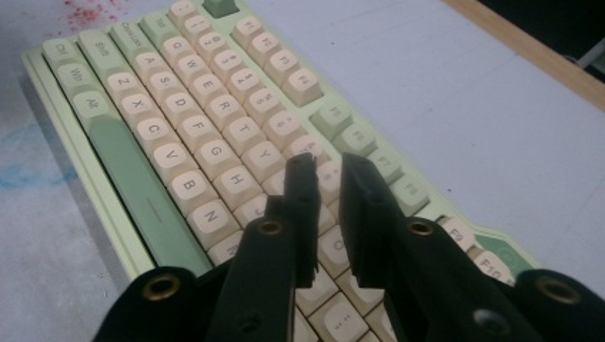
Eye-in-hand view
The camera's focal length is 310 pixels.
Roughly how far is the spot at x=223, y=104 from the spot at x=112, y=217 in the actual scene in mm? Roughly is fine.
77 mm

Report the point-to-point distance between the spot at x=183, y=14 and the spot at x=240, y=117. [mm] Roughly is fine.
90 mm

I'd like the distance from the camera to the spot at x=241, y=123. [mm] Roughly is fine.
162 mm

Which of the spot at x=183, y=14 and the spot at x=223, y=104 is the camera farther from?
the spot at x=183, y=14

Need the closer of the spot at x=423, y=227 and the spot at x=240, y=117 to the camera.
the spot at x=423, y=227

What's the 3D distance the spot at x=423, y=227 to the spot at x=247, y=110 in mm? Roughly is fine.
123 mm

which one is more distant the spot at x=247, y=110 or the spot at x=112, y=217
the spot at x=247, y=110

